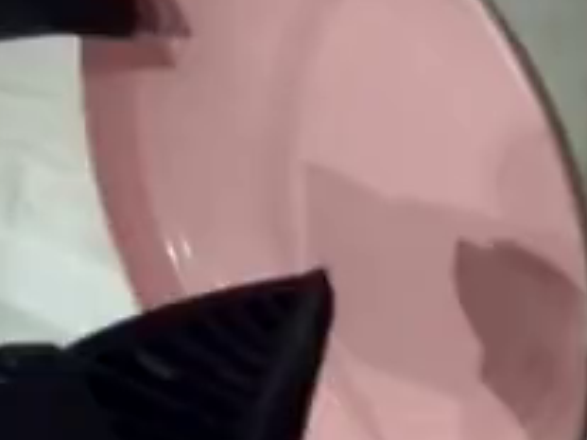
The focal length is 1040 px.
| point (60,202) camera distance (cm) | 64.8 |
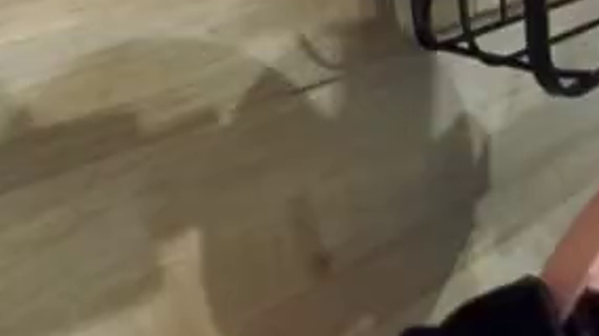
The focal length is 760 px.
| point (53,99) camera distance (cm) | 26.7 |
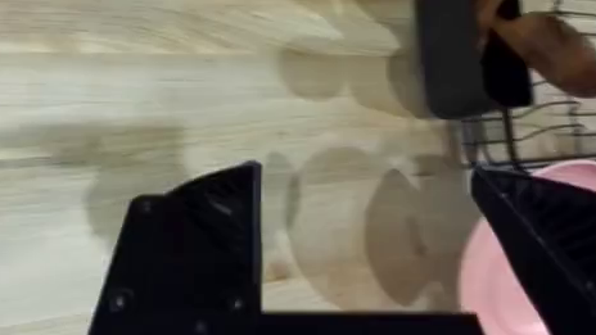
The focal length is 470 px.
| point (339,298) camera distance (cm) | 49.2 |
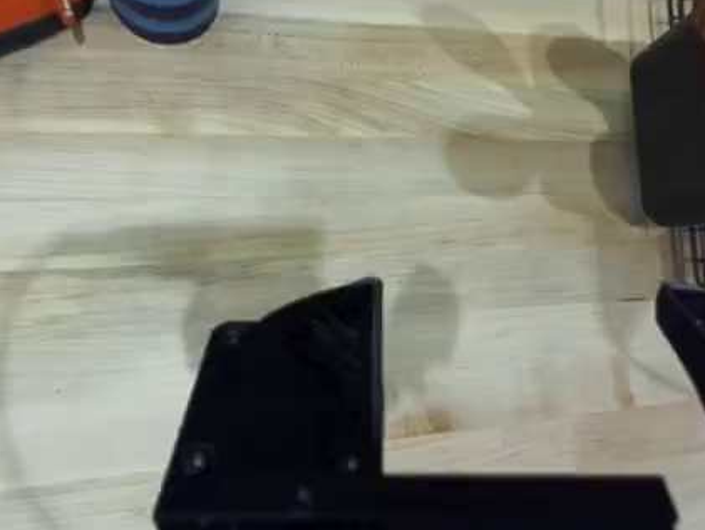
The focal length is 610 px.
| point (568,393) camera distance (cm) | 48.9 |
